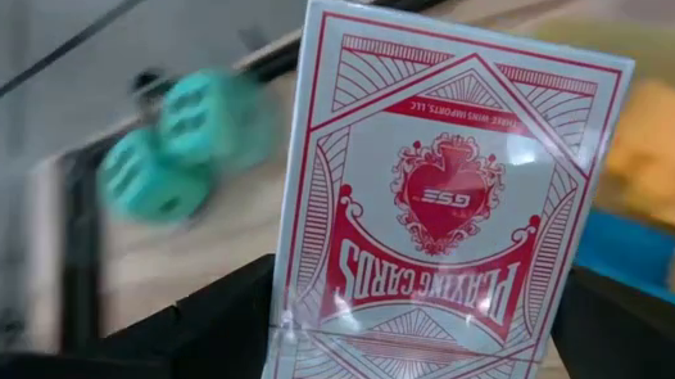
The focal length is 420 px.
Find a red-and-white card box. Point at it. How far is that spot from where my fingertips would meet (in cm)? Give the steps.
Where the fingertips would meet: pixel (415, 273), depth ≈ 10.9 cm
Red-and-white card box: pixel (454, 116), depth ≈ 8.9 cm
Forward = object depth − fingertip depth = 8.9 − 10.9 = -2.0 cm
Right of the fingertips ≈ 0.7 cm
Down from the fingertips ≈ -3.7 cm
Distance = √(forward² + right² + down²) = √((-2.0)² + 0.7² + (-3.7)²) = 4.3 cm
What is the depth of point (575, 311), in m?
0.089
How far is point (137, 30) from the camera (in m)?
2.126
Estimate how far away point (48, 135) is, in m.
2.413
